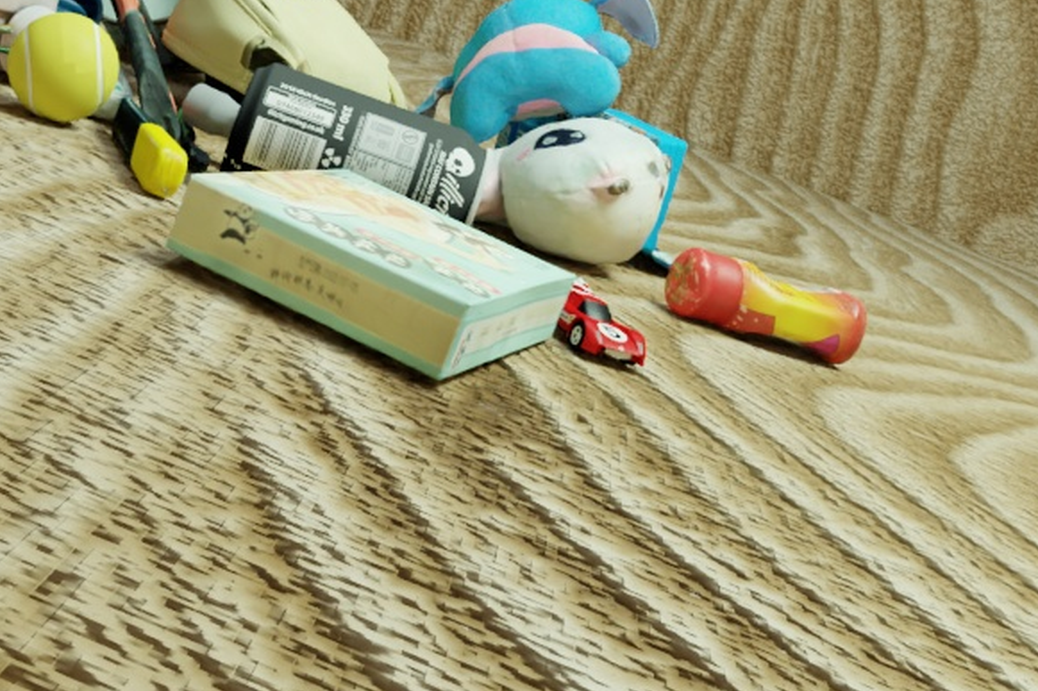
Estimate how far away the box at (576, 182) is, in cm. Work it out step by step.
Edges: (498, 177), (676, 177)
Actual size across the line of sight ≈ 14.4 cm
Apparent size = 676 − 498 = 178 px
Focal length ≈ 1640 px
Distance from the camera = focal length × actual size / apparent size = 1640 × 14.4 / 178 = 132.7 cm
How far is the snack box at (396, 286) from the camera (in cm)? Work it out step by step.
Edges: (189, 180), (543, 343)
Actual size across the line of sight ≈ 18.9 cm
Apparent size = √((543 − 189)² + (343 − 180)²) = 390 px
Distance from the camera = focal length × actual size / apparent size = 1640 × 18.9 / 390 = 79.5 cm
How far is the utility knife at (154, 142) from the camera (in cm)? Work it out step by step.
Edges: (113, 117), (181, 186)
Actual size across the line of sight ≈ 5.6 cm
Apparent size = √((181 − 113)² + (186 − 117)²) = 97 px
Distance from the camera = focal length × actual size / apparent size = 1640 × 5.6 / 97 = 94.7 cm
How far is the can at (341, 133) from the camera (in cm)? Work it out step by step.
Edges: (238, 110), (484, 170)
Actual size across the line of sight ≈ 14.8 cm
Apparent size = √((484 − 238)² + (170 − 110)²) = 253 px
Distance from the camera = focal length × actual size / apparent size = 1640 × 14.8 / 253 = 95.9 cm
